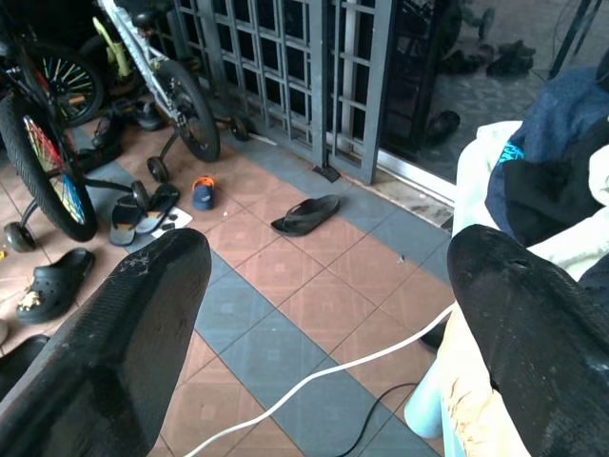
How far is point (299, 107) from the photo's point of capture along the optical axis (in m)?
1.383

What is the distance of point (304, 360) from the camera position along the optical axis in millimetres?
928

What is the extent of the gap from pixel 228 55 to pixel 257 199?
0.577 metres

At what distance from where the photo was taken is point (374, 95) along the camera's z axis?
1.132m

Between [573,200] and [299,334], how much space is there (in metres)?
0.784

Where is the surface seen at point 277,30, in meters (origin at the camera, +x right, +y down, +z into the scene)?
(-0.096, -0.617, 1.213)

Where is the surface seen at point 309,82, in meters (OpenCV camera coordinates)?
(0.006, -0.472, 1.258)

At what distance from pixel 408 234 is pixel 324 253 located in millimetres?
264

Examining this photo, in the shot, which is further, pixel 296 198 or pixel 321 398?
pixel 296 198

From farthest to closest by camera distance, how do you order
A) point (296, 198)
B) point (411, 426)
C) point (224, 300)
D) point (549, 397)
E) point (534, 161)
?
1. point (296, 198)
2. point (224, 300)
3. point (411, 426)
4. point (534, 161)
5. point (549, 397)

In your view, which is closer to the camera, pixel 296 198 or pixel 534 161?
pixel 534 161

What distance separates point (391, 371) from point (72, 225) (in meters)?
0.939

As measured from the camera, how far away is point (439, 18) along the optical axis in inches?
41.69

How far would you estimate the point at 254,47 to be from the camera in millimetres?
1320

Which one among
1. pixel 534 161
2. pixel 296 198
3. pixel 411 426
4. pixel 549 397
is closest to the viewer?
pixel 549 397

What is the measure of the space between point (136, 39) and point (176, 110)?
9.87 inches

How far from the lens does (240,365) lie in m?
0.929

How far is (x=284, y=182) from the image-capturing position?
1350 mm

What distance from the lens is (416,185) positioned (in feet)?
4.327

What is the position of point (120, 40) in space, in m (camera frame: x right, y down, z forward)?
(-0.718, -0.718, 1.480)

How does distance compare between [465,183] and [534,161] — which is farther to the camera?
[465,183]

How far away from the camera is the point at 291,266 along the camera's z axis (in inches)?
44.08

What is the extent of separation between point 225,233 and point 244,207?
0.398 feet
